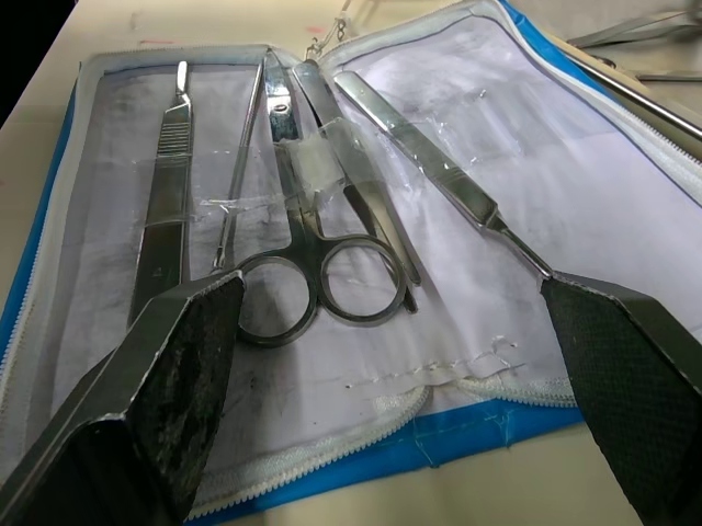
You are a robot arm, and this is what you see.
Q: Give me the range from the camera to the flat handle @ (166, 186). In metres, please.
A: 0.115 metres or so.
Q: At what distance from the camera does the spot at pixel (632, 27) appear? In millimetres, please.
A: The depth is 196 millimetres.
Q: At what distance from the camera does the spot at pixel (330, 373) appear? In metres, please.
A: Estimated at 0.084 metres.
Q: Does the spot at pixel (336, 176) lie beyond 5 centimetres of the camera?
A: yes
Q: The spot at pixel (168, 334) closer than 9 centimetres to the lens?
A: yes
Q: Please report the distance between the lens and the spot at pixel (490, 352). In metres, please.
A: The camera is 0.087 metres from the spot at pixel (490, 352).
